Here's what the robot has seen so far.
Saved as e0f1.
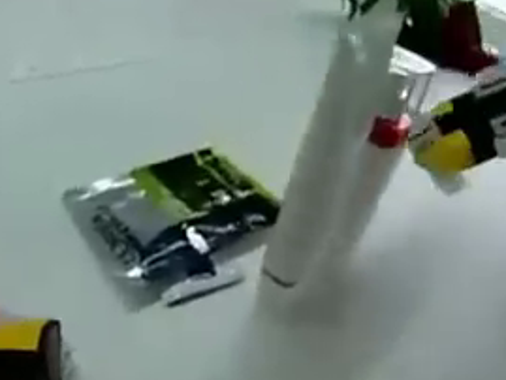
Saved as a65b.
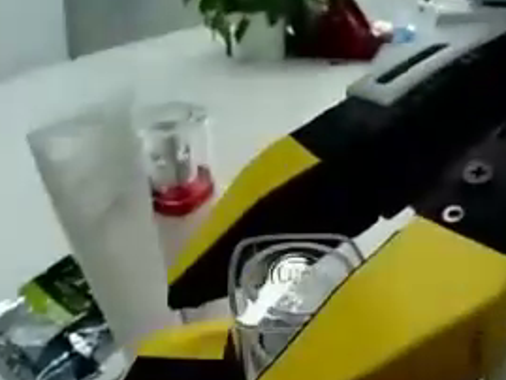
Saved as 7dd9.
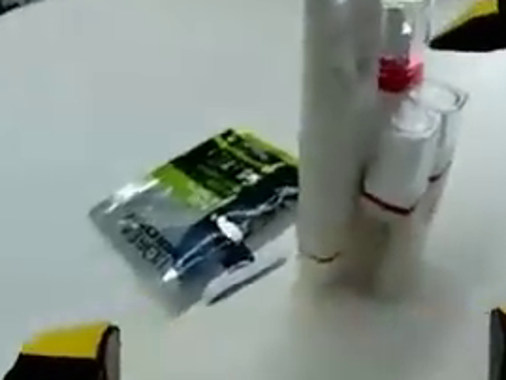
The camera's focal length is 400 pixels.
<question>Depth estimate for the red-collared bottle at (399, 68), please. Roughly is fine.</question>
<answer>It's about 0.18 metres away.</answer>
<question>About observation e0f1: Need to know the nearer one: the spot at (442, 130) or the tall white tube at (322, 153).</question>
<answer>I'd say the tall white tube at (322, 153).</answer>
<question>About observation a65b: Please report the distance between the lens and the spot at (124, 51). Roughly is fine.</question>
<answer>The depth is 1.19 metres.</answer>
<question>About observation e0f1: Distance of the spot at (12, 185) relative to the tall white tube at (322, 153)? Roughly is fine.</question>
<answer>Roughly 0.26 metres in a straight line.</answer>
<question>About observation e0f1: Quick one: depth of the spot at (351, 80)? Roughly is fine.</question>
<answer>Its depth is about 0.15 metres.</answer>
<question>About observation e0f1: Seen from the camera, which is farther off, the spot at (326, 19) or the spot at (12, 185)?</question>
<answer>The spot at (326, 19) is the more distant one.</answer>
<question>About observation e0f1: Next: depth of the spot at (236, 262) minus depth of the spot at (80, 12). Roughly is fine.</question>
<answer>Something like -0.37 metres.</answer>
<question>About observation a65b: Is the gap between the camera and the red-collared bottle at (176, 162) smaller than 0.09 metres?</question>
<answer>No</answer>
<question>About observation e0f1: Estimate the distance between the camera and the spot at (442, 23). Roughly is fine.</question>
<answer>It's 0.89 metres away.</answer>
